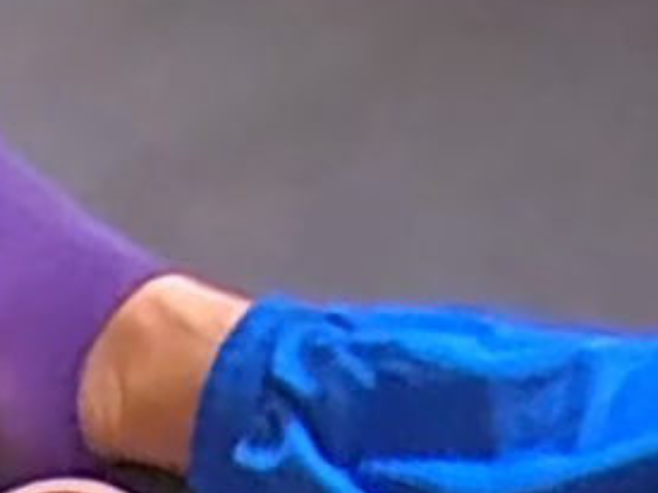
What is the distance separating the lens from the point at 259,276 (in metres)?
0.957

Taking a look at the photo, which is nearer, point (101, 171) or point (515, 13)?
point (515, 13)

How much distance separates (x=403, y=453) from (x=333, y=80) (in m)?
0.232

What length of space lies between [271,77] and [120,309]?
0.160 m

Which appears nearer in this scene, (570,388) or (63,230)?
(570,388)

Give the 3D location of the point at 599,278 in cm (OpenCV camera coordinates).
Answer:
(14.0, 1.7, 96.0)

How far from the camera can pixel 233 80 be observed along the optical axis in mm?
885

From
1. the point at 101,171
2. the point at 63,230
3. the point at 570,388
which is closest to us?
the point at 570,388

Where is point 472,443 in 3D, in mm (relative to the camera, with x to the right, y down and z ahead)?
(54, 74, 687)

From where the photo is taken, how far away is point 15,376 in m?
0.806

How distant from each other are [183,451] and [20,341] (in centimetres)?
9.3

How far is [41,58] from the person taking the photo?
90.9cm

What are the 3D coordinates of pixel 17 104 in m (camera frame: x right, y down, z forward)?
(-0.158, -0.072, 0.931)

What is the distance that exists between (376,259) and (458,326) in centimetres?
23.3

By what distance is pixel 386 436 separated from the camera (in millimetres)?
700

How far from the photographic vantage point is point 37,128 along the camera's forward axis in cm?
93.5

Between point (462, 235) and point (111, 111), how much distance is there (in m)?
0.186

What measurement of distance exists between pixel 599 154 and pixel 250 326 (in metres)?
0.226

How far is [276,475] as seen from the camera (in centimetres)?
71.9

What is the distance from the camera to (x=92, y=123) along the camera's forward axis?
92.1 centimetres

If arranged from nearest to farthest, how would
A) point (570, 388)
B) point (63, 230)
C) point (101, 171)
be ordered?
point (570, 388), point (63, 230), point (101, 171)

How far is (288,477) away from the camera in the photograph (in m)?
0.718
